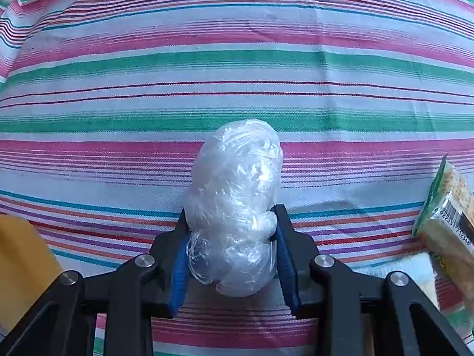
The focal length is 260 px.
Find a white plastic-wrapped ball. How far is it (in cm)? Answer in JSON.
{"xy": [235, 202], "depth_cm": 9.7}
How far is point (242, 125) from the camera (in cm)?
11.5
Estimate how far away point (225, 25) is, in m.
0.167
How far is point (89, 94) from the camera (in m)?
0.152
